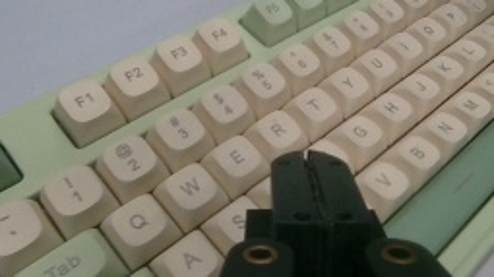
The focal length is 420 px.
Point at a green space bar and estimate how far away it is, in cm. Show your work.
Position in the image: (429, 221)
Opposite edges: (454, 158), (489, 194)
Apparent size = √((489 − 454)² + (194 − 158)²) = 50 px
Physical size ≈ 1.7 cm
Depth = focal length × physical size / apparent size = 420 × 1.7 / 50 = 14.3 cm
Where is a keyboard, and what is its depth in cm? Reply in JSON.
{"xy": [401, 64], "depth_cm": 17.9}
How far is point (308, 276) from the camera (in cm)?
7.6
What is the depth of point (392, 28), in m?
0.19
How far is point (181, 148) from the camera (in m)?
0.14
